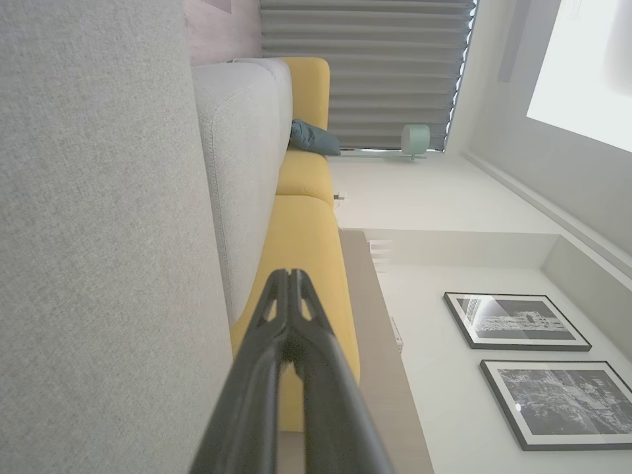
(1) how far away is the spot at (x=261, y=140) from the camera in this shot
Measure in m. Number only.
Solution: 0.92
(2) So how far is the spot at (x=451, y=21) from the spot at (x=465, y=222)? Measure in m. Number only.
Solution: 2.25
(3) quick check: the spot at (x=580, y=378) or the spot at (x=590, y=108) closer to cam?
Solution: spot at (x=580, y=378)
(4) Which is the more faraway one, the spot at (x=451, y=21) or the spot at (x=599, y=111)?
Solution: spot at (x=451, y=21)
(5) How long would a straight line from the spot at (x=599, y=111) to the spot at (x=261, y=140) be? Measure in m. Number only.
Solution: 2.52
